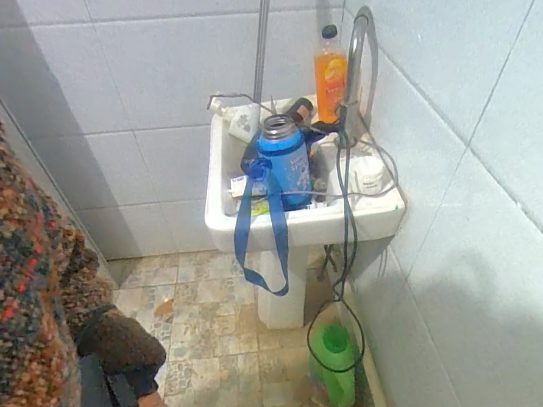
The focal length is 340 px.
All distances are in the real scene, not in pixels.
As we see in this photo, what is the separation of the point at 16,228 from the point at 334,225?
478mm

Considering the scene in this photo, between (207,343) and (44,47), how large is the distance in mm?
1012

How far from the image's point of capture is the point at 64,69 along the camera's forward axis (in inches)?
37.31

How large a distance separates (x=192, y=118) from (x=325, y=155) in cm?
46.5

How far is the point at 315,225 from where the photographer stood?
0.576 m

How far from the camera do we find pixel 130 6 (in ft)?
2.624

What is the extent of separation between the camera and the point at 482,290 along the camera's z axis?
402 millimetres

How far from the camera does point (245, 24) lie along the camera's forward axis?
32.55 inches

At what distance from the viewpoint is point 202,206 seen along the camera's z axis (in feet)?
4.187

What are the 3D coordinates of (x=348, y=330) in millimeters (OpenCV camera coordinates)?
(192, 315, 840)

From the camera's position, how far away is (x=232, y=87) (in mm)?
1069

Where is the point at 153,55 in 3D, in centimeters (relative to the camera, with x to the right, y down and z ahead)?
(-31.7, -39.9, 91.4)

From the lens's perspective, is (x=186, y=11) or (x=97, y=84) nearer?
(x=186, y=11)

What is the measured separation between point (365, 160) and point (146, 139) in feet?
2.435

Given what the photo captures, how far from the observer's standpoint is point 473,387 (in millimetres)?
440

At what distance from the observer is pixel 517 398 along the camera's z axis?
36.8 centimetres

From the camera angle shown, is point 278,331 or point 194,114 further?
point 278,331

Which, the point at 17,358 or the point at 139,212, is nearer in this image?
the point at 17,358

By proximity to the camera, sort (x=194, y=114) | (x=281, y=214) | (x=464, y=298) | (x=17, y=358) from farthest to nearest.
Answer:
(x=194, y=114) > (x=281, y=214) > (x=464, y=298) > (x=17, y=358)

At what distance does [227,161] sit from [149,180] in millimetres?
457

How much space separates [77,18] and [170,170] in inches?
19.25

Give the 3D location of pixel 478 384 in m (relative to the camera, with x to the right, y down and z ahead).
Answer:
(0.261, 0.229, 0.429)

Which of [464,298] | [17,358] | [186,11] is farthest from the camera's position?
[186,11]
